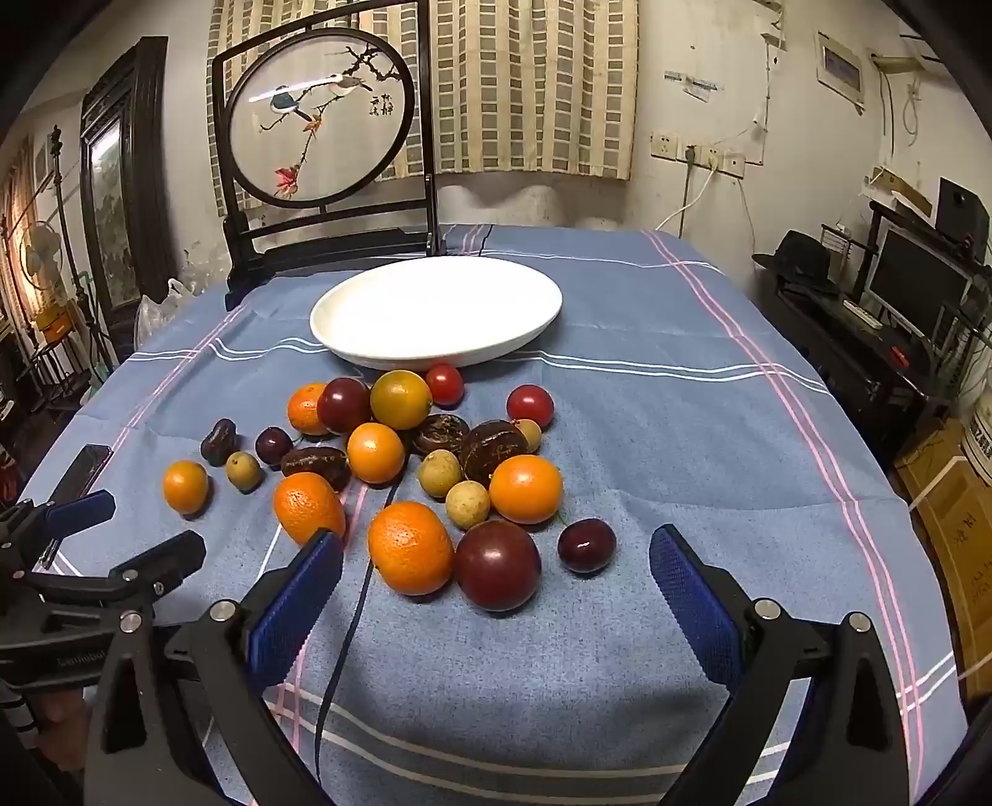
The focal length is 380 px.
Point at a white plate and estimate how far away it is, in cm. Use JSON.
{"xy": [411, 314], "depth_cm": 39.5}
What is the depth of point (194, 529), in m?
0.191
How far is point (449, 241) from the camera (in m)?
0.607
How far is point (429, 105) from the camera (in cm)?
37.5
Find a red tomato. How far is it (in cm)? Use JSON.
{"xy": [446, 382], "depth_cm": 27.5}
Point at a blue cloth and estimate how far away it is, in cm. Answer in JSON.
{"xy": [690, 415], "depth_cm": 27.2}
